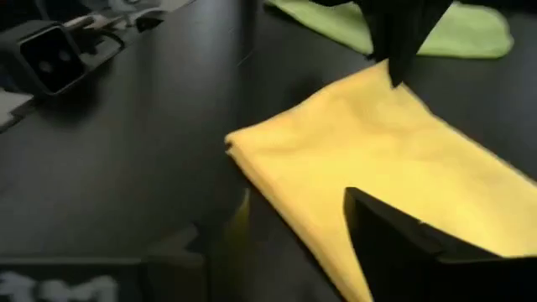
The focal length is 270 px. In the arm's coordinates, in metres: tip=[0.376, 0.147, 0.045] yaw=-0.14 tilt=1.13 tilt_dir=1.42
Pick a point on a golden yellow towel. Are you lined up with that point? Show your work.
Golden yellow towel: at (361, 138)
Spot straight below the gripper: (286, 254)
Gap right in the picture ≈ 0.058 m
Gap up in the picture ≈ 0.084 m
Picture right, in the arm's axes = (cos(yaw), sin(yaw)) = (cos(-0.14), sin(-0.14)) = (0.990, -0.140)
Picture up, in the arm's axes = (-sin(yaw), cos(yaw)) = (0.140, 0.990)
Move = gap right * picture right + gap up * picture up = 0.058 * (0.990, -0.140) + 0.084 * (0.140, 0.990) = (0.069, 0.075) m
Target = tip + move = (0.376, 0.147) + (0.069, 0.075) = (0.445, 0.222) m
Distance to move = sqrt(0.069^2 + 0.075^2) = 0.102 m
Lined up (within 0.02 m)? 0.102 >= 0.02, so no
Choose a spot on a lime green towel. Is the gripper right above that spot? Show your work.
Lime green towel: at (471, 34)
Spot straight below the gripper: (286, 254)
Gap right in the picture ≈ 0.221 m
Gap up in the picture ≈ 0.251 m
Picture right, in the arm's axes = (cos(yaw), sin(yaw)) = (cos(-0.14), sin(-0.14)) = (0.990, -0.140)
Picture up, in the arm's axes = (-sin(yaw), cos(yaw)) = (0.140, 0.990)
Move = gap right * picture right + gap up * picture up = 0.221 * (0.990, -0.140) + 0.251 * (0.140, 0.990) = (0.254, 0.218) m
Target = tip + move = (0.376, 0.147) + (0.254, 0.218) = (0.630, 0.365) m
Distance to move = sqrt(0.254^2 + 0.218^2) = 0.335 m
Lined up (within 0.02 m)? 0.335 >= 0.02, so no
